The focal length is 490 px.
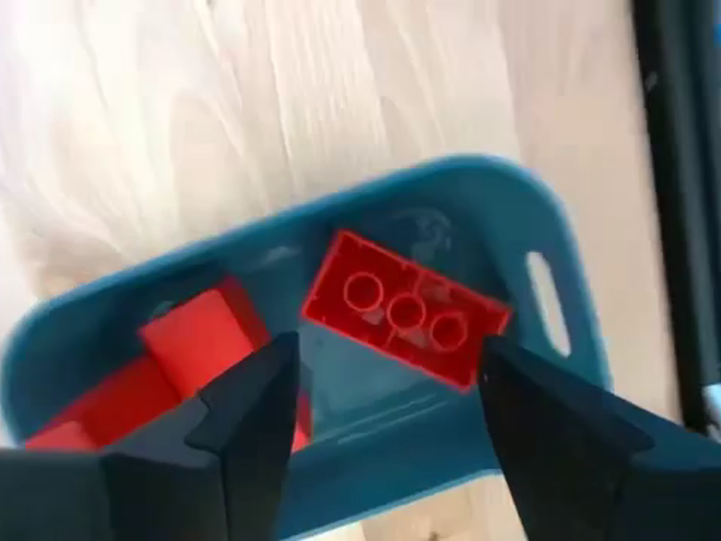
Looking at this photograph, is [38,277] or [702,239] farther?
[702,239]

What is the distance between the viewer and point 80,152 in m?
0.20

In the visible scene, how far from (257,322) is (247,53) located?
11.5cm

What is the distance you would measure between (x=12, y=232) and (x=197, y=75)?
0.347 ft

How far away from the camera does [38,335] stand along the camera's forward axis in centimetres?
15.3

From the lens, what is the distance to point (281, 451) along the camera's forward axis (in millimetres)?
88

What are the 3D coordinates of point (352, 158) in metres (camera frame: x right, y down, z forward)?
(-0.004, -0.050, 0.217)

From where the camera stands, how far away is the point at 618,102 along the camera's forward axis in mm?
228

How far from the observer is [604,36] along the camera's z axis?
22.2 cm

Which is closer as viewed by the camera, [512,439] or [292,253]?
[512,439]

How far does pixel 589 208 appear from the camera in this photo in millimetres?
236

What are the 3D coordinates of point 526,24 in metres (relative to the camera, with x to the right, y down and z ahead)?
(0.073, -0.109, 0.218)

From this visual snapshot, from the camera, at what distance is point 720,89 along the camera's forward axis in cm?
22.9

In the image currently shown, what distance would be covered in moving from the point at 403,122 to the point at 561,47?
7.9cm

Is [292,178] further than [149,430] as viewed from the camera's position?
Yes

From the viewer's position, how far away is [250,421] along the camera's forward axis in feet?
0.22

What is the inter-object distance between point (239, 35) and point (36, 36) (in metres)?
0.08

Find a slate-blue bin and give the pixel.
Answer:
(458, 188)
